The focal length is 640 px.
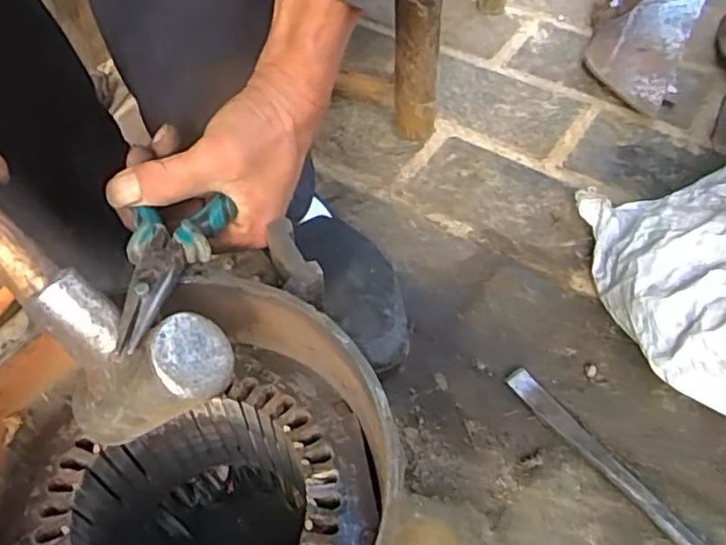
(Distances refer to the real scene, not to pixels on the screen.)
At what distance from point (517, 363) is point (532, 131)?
0.309 meters

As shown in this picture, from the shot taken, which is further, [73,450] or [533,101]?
[533,101]

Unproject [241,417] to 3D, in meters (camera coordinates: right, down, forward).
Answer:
(-0.070, 0.083, 0.364)

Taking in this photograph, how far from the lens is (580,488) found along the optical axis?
0.480 metres

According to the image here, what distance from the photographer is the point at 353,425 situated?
0.339m

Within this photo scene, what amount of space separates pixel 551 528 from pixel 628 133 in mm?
460

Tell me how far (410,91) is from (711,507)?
46.8 centimetres

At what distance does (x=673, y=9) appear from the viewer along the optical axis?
846 mm

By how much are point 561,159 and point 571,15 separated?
0.289 m

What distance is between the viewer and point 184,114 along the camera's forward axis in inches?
16.23

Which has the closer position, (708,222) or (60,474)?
(60,474)

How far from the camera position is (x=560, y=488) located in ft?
1.581

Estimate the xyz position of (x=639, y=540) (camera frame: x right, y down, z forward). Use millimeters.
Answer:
(201, 195, 455)

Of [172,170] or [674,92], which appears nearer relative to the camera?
[172,170]

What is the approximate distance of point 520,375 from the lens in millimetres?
533

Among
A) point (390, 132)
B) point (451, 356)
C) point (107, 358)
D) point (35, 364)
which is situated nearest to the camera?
point (107, 358)

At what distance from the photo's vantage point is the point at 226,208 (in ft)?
1.153

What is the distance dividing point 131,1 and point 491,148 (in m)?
0.447

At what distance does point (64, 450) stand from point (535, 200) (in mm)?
505

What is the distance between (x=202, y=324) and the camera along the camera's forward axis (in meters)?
0.283

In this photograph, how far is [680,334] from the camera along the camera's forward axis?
1.553 feet

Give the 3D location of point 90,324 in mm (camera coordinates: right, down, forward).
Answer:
(-120, 23, 282)

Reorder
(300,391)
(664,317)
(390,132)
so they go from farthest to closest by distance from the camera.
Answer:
(390,132)
(664,317)
(300,391)
